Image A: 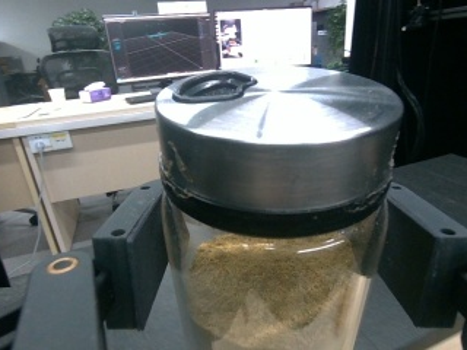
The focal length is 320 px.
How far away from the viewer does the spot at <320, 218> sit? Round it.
6cm
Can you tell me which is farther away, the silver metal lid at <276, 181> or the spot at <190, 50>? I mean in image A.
the spot at <190, 50>
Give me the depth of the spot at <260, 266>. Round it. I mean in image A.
7cm
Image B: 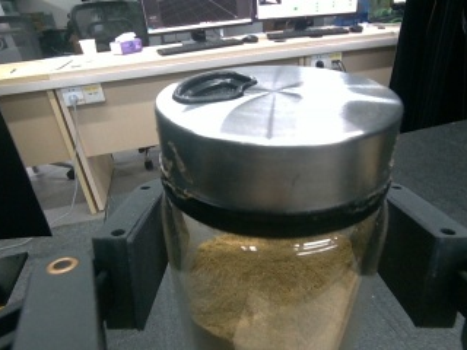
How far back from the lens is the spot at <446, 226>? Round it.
7cm
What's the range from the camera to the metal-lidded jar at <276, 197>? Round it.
6cm
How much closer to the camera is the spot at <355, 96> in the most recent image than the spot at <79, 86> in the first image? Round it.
214cm
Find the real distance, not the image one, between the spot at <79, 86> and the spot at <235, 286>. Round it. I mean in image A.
247cm
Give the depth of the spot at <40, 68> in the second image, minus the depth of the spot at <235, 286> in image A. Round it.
144cm
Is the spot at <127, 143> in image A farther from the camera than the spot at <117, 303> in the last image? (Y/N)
Y
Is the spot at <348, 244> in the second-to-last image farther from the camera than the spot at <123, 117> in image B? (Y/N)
N
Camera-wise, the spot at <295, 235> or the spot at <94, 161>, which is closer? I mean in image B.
the spot at <295, 235>
